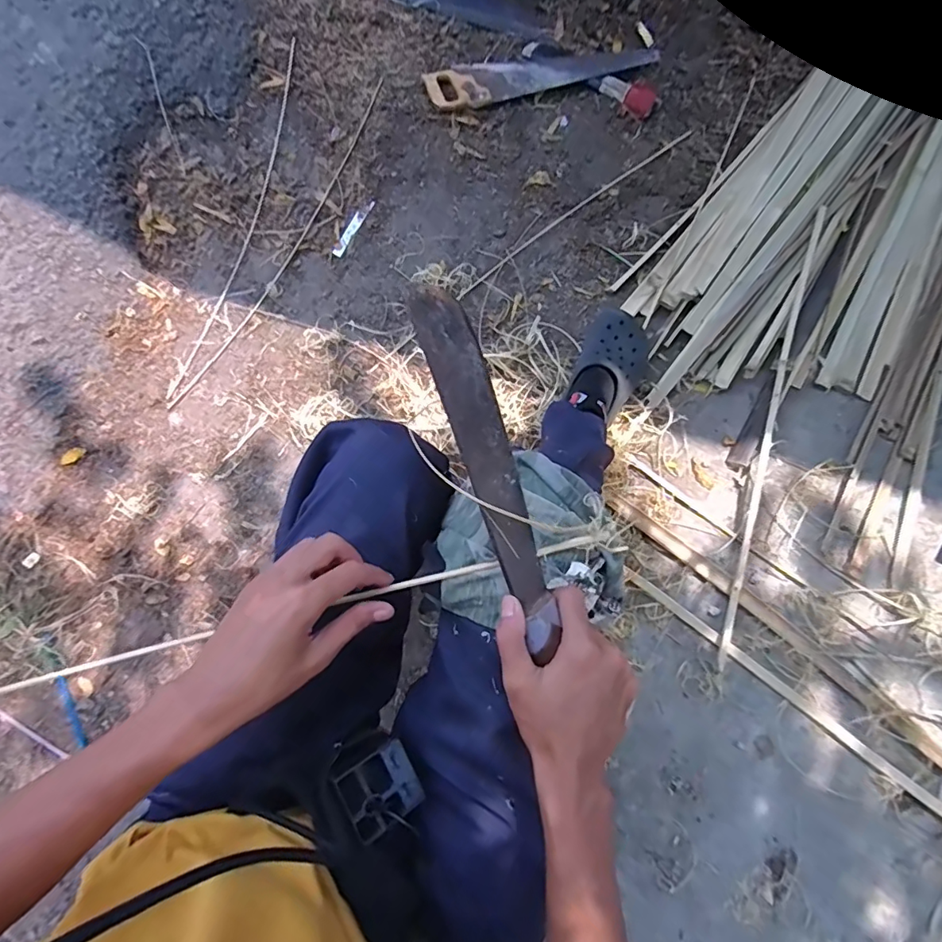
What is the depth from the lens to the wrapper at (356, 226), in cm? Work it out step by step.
Edges: (371, 201), (336, 258)
True size across the line of sight ≈ 14.3 cm
Size in pixels = √((371 - 336)² + (258 - 201)²) = 67 px
Focal length ≈ 510 px
Depth = focal length · true size / size in pixels = 510 · 14.3 / 67 = 108.9 cm
